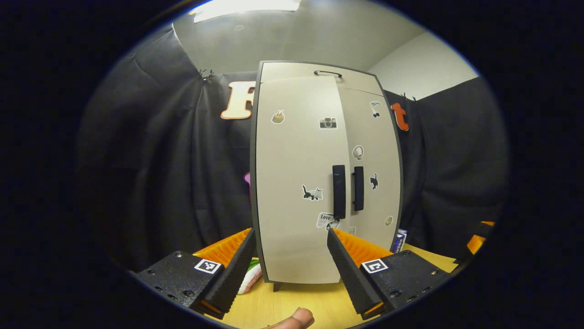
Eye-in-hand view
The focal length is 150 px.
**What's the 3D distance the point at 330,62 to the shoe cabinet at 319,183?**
about 201.8 centimeters

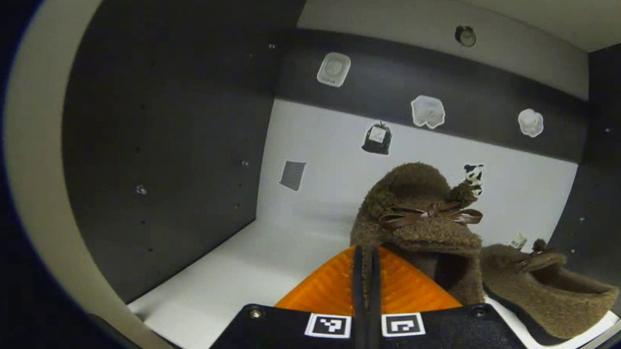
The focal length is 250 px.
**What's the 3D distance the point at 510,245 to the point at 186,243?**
about 41.7 centimeters

